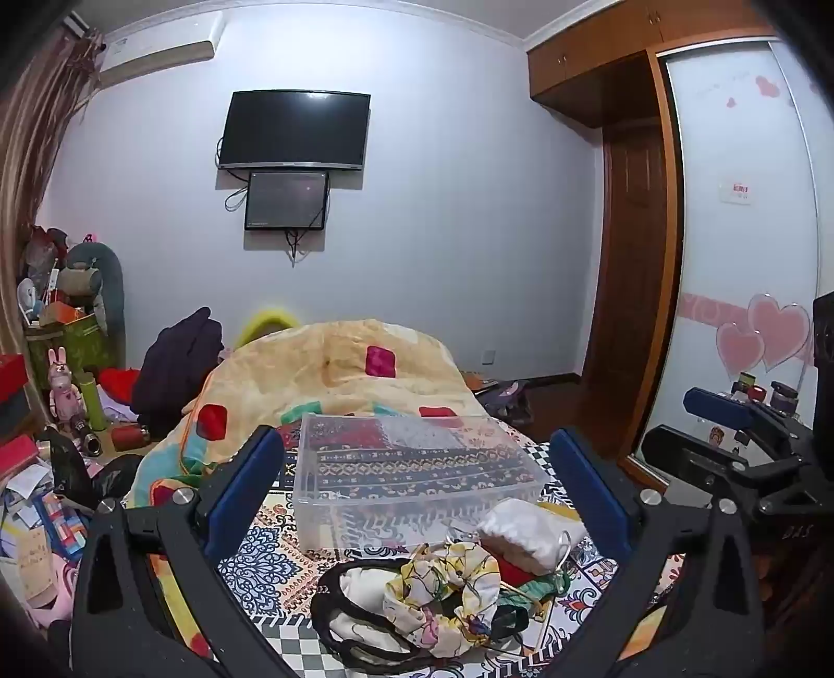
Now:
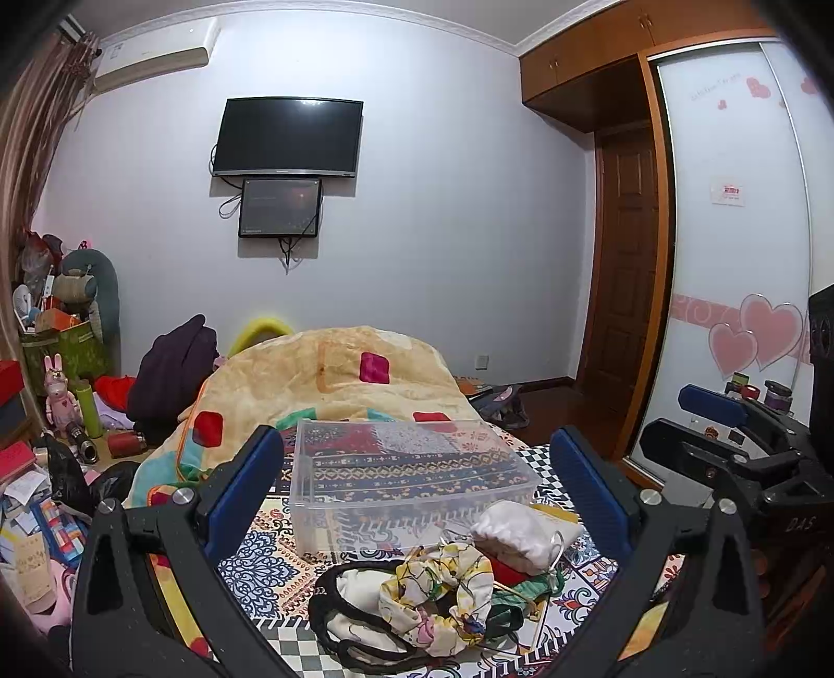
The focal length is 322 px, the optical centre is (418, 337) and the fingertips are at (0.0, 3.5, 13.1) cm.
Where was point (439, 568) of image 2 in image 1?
[445, 568]
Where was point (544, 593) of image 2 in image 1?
[550, 593]
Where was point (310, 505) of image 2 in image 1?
[314, 501]
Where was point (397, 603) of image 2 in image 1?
[402, 603]
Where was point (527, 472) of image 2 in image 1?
[534, 469]
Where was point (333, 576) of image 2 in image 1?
[336, 574]
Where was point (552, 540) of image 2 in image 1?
[559, 540]
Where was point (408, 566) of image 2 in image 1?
[413, 565]
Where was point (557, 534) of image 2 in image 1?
[565, 533]
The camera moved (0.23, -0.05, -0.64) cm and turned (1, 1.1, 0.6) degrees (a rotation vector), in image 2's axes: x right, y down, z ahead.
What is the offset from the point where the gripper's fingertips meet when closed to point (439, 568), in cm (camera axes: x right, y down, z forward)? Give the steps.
In image 1: (445, 568)
Lens distortion: too large to triangulate
Depth by eye ≈ 18.5 cm
Right of the camera ≈ 1.5 cm
Down from the camera ≈ 16.4 cm
Offset = (right, down, depth) - fingertips = (1.5, 16.4, 18.5) - (0.0, 3.5, 13.1) = (1.5, 12.9, 5.4) cm
Between the fingers? no
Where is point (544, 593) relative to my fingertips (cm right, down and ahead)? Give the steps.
In image 1: (550, 593)
Lens distortion: too large to triangulate
Depth by eye ≈ 21.3 cm
Right of the camera ≈ 11.9 cm
Down from the camera ≈ 24.1 cm
Offset = (right, down, depth) - fingertips = (11.9, 24.1, 21.3) - (0.0, 3.5, 13.1) = (11.9, 20.6, 8.2) cm
Between the fingers? no
